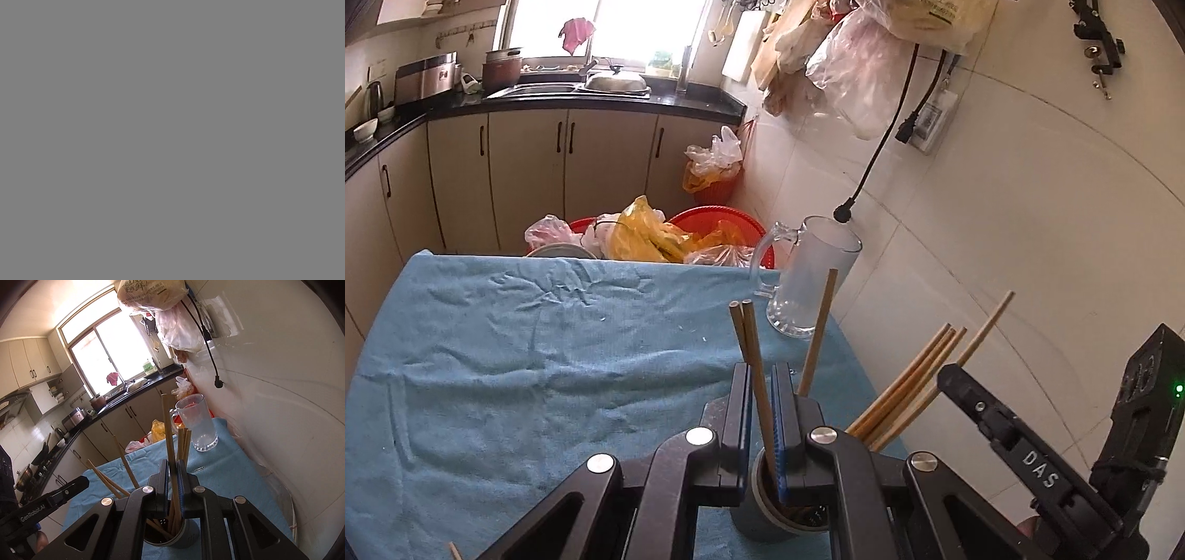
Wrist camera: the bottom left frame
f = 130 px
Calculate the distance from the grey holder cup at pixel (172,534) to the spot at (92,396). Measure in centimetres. About 215.8 centimetres.
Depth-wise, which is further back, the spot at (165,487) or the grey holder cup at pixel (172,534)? The grey holder cup at pixel (172,534).
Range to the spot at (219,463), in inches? About 12.6 inches.
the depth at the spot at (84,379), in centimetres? About 167.0 centimetres.
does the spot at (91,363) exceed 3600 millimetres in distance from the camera No.
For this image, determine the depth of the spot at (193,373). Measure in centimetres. About 96.8 centimetres.
